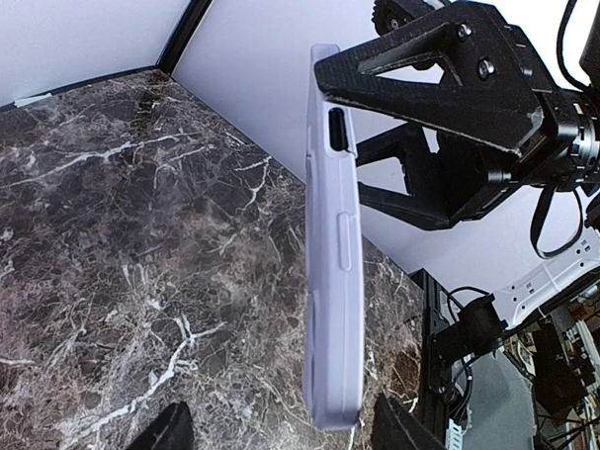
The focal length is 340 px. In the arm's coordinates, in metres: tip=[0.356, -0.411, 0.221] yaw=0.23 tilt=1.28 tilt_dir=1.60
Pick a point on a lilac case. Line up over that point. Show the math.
Lilac case: at (335, 323)
Spot straight below the gripper: (283, 418)
Error right in the picture ≈ 0.000 m
Error up in the picture ≈ 0.021 m
Picture right, in the arm's axes = (cos(yaw), sin(yaw)) = (cos(0.23), sin(0.23)) = (0.974, 0.228)
Picture up, in the arm's axes = (-sin(yaw), cos(yaw)) = (-0.228, 0.974)
Move = error right × picture right + error up × picture up = 0.000 × (0.974, 0.228) + 0.021 × (-0.228, 0.974) = (-0.005, 0.020) m
Goal = tip + move = (0.356, -0.411) + (-0.005, 0.020) = (0.351, -0.391) m
Distance to move = √((-0.005)² + 0.020²) = 0.021 m
Lined up to begin with (within 0.02 m)? 0.021 ≥ 0.02, so no
